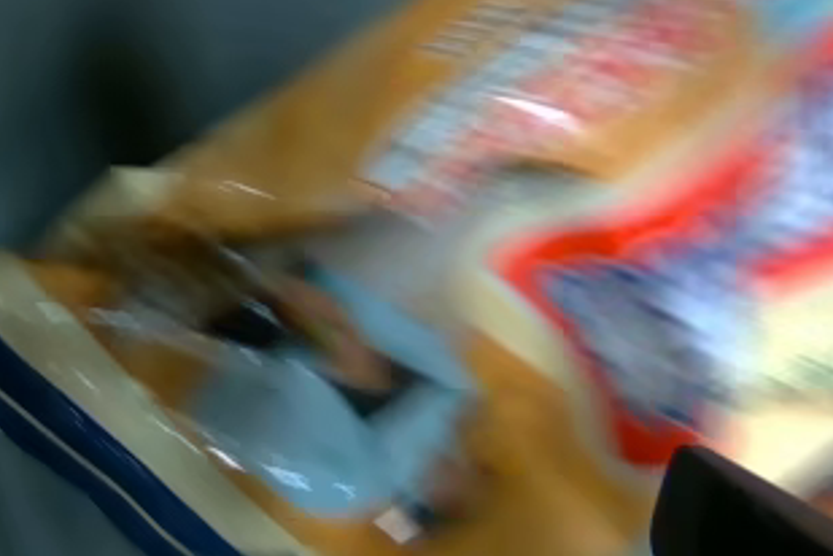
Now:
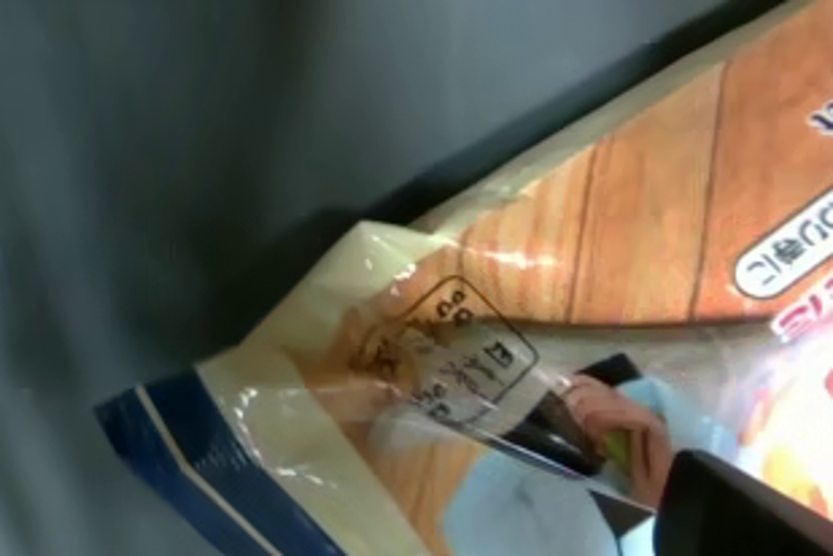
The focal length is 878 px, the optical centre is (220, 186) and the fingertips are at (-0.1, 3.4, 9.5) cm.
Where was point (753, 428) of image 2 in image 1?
[438, 314]
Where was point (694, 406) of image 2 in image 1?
[372, 296]
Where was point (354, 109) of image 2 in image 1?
[131, 93]
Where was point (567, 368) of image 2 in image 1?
[273, 269]
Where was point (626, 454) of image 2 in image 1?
[347, 349]
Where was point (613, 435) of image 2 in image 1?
[325, 331]
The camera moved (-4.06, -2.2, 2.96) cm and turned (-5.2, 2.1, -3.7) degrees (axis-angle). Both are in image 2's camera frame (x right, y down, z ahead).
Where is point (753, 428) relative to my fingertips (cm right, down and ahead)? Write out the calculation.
Same point in image 1: (438, 314)
Lens distortion: small
With the camera's turn undone = (438, 314) rotated by (5.2, -2.1, 3.7) degrees = (396, 245)
Disparity in x = 396 - 753 = -357 px
Pixels from centre = 396 - 220 = 176 px
Depth = (focal length * move right - pixels from centre * move ahead) / disparity = (878 * (-4.06) - 176 * 2.96) / (-357) = (-3564.68 - 520.96) / (-357) = -4085.64 / (-357) = 11.4 cm
Right of the camera = (x - centre x) * depth / focal length = (753 - 220) * 11.4 / 878 = 6.9 cm
Down from the camera = (y - centre y) * depth / focal length = (428 - 186) * 11.4 / 878 = 3.1 cm
From the fingertips = (right, down, depth) - fingertips = (6.9, 3.1, 11.4) - (-0.1, 3.4, 9.5) = (7.0, -0.3, 1.9) cm
Between the fingers? no
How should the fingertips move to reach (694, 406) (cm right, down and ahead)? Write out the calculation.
Same point in image 1: (372, 296)
Lens distortion: small
With the camera's turn undone = (372, 296) rotated by (5.2, -2.1, 3.7) degrees = (333, 224)
Disparity in x = 333 - 694 = -361 px
Pixels from centre = 333 - 220 = 113 px
Depth = (focal length * move right - pixels from centre * move ahead) / disparity = (878 * (-4.06) - 113 * 2.96) / (-361) = (-3564.68 - 334.48) / (-361) = -3899.16 / (-361) = 10.8 cm
Right of the camera = (x - centre x) * depth / focal length = (694 - 220) * 10.8 / 878 = 5.8 cm
Down from the camera = (y - centre y) * depth / focal length = (406 - 186) * 10.8 / 878 = 2.7 cm
From the fingertips = (right, down, depth) - fingertips = (5.8, 2.7, 10.8) - (-0.1, 3.4, 9.5) = (5.9, -0.7, 1.3) cm
Between the fingers? no
